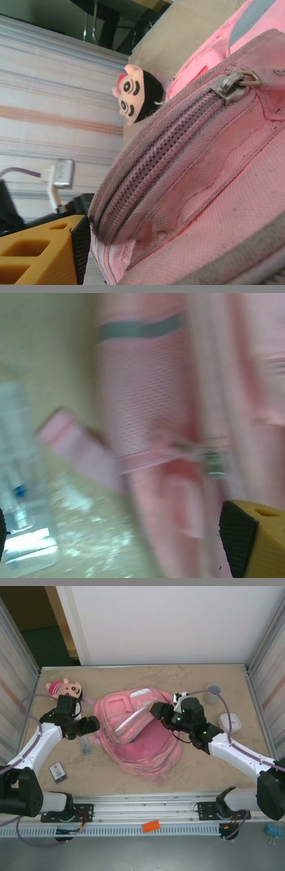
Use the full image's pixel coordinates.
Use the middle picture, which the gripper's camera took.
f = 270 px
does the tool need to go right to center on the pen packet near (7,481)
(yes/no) No
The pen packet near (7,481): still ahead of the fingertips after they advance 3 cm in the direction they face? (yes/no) Yes
